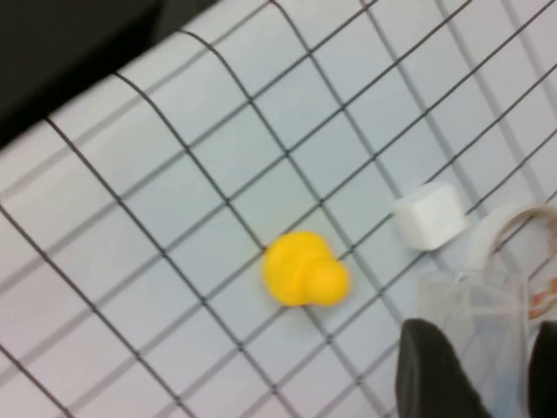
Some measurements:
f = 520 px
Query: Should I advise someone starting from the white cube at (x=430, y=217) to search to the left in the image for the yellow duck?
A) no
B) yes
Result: B
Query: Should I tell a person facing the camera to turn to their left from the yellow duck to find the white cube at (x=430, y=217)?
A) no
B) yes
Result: B
